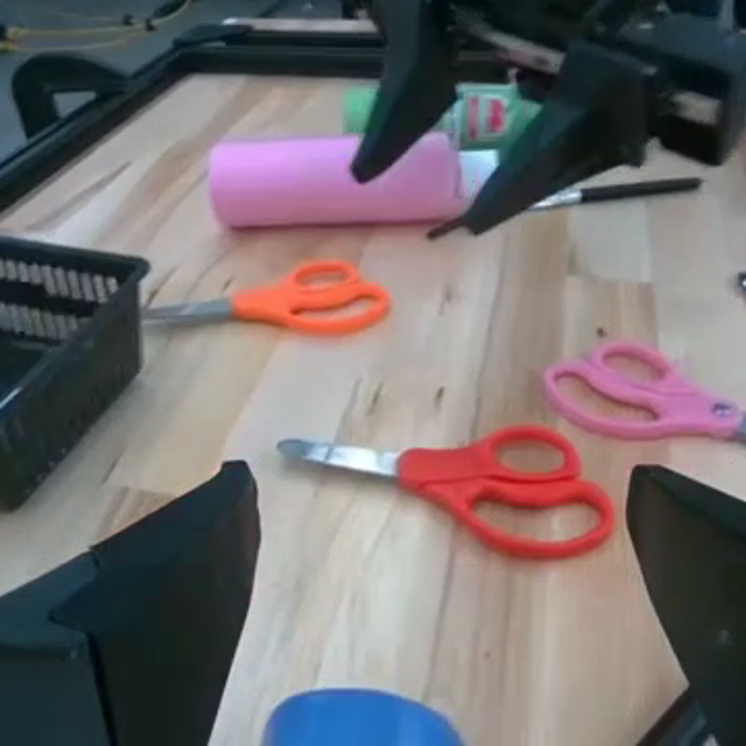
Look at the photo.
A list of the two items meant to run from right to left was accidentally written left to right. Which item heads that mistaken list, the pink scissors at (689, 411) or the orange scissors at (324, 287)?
the orange scissors

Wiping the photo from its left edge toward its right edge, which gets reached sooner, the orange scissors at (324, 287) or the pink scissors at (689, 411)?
the orange scissors

